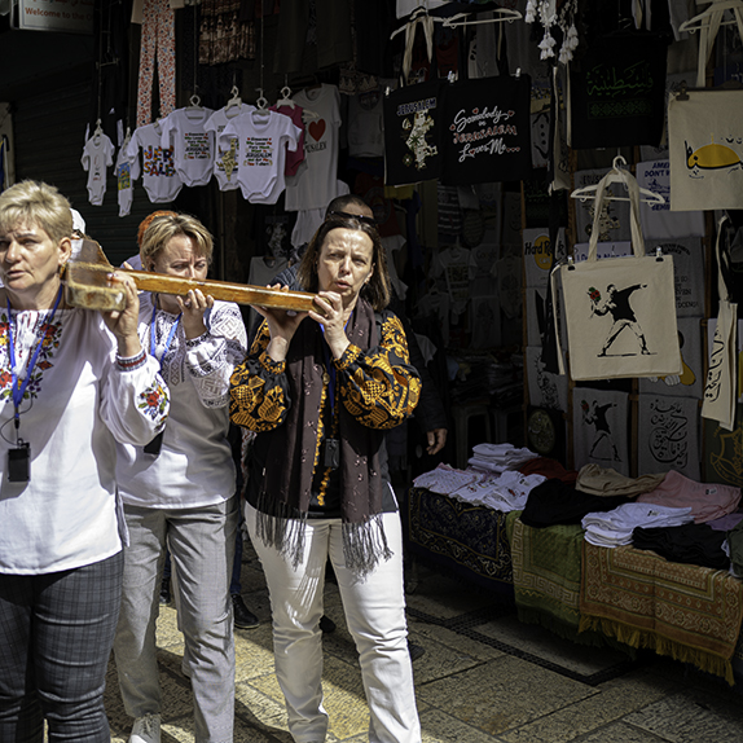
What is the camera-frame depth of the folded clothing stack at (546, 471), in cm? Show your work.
Edges: (522, 464), (577, 478)
True size parallel to the image plane ≈ 32.7 cm
Apparent size = √((577 − 522)² + (478 − 464)²) = 57 px
Focal length ≈ 930 px
Depth = focal length × true size ÷ apparent size = 930 × 32.7 ÷ 57 = 533.5 cm
